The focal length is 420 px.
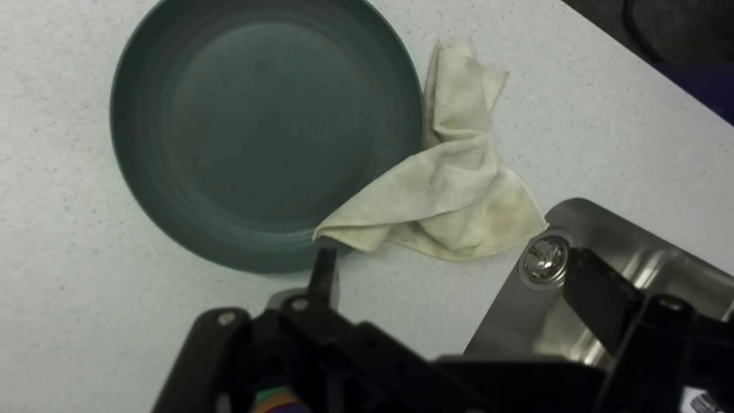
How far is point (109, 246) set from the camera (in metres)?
0.378

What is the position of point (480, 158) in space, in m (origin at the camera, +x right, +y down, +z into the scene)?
(0.107, -0.048, 0.402)

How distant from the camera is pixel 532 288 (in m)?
0.507

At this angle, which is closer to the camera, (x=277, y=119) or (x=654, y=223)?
(x=277, y=119)

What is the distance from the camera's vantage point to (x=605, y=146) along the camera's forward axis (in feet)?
1.524

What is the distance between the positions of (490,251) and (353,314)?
0.551ft

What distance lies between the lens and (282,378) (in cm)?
11.6

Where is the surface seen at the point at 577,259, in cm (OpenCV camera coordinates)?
(7.6, 1.9, 15.2)

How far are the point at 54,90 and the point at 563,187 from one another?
48.8 centimetres

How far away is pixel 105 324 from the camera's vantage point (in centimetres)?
40.0

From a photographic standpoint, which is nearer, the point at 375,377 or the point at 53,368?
the point at 375,377

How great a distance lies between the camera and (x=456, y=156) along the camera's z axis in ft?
1.263

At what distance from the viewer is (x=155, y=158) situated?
0.354 m

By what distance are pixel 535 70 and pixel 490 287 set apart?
242 mm

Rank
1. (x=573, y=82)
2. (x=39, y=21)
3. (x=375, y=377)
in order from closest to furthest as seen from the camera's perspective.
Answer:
(x=375, y=377) < (x=39, y=21) < (x=573, y=82)

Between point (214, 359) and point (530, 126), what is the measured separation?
0.415 m

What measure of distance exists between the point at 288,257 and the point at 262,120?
0.412 feet

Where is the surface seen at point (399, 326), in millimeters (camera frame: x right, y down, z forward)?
(36, 136, 481)

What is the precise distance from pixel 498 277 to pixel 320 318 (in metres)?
0.418

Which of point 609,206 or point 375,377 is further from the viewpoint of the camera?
point 609,206

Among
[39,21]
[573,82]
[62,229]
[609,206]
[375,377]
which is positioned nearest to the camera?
[375,377]

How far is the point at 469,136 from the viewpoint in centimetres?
39.2

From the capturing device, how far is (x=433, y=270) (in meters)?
0.467
